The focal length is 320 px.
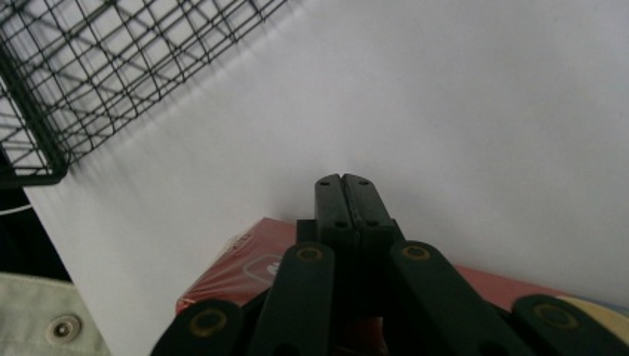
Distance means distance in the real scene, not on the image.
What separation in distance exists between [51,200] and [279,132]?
0.12 meters

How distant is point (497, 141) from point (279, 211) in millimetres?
85

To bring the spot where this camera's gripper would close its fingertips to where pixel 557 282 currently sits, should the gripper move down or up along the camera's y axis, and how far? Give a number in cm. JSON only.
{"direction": "down", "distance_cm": 3.1}

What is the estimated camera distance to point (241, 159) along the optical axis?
131mm

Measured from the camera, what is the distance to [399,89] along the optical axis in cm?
11.8

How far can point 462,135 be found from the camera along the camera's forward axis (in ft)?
0.38

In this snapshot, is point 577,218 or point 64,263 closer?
point 577,218

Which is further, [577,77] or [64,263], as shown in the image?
[64,263]

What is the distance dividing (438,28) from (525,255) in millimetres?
87

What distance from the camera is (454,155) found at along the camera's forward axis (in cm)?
11.7

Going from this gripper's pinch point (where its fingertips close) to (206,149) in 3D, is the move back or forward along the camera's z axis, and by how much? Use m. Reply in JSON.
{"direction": "forward", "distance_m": 0.021}

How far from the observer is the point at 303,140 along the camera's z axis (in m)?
0.13

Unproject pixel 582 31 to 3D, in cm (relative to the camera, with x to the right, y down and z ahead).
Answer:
(8.9, -4.9, 10.7)

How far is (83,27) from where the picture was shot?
0.14 metres

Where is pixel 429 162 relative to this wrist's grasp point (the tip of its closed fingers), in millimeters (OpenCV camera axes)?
(34, -12, 6)

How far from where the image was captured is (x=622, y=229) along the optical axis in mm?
109

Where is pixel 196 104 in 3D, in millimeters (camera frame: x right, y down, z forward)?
(-48, -30, 133)

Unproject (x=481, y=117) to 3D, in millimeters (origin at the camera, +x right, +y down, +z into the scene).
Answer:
(59, -21, 114)

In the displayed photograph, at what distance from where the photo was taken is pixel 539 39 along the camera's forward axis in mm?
109

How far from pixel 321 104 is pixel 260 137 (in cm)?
2.7

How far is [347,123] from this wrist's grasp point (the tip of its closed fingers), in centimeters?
2.9

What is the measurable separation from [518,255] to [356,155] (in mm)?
69

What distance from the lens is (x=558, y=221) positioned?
11.3 cm

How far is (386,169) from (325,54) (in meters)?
0.05

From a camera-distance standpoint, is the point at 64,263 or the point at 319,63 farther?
the point at 64,263
